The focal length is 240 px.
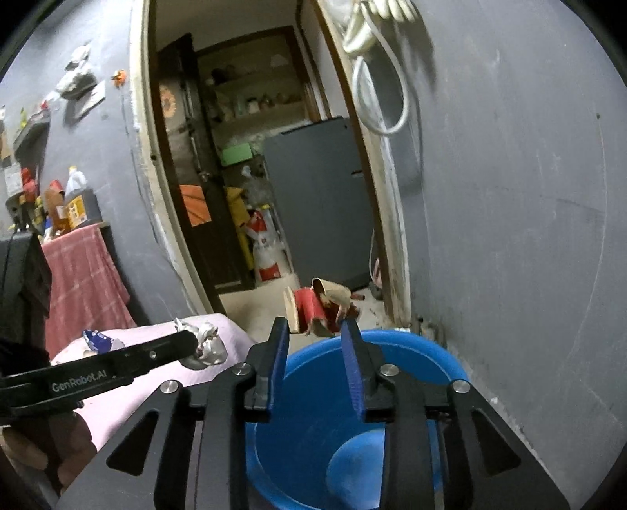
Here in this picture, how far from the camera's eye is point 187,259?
74.4cm

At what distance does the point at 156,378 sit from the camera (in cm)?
20.2

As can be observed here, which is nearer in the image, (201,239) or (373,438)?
(373,438)

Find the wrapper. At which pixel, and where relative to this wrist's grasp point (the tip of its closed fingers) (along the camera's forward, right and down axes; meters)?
(207, 345), offset (0.022, -0.074, 0.022)

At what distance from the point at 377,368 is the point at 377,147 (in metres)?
0.733

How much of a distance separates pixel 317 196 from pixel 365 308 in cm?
56.6

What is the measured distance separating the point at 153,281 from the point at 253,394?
0.834 m

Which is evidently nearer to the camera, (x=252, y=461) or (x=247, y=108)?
(x=252, y=461)

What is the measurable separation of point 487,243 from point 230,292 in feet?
5.225

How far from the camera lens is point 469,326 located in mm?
605

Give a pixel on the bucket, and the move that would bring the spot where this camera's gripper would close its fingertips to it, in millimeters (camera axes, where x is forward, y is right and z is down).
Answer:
(431, 353), offset (132, 150, 79)

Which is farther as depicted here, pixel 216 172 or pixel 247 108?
pixel 247 108

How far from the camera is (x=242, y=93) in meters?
1.598

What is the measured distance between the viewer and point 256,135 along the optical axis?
1.735m

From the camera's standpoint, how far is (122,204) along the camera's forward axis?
0.613 metres

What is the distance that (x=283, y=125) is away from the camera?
174.2 centimetres

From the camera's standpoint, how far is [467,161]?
451 millimetres

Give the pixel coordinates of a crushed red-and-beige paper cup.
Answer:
(313, 306)

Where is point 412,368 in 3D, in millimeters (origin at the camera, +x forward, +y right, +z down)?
(292, 142, 150)

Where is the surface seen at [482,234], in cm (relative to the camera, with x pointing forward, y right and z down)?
(47.6, 41.8, -6.7)
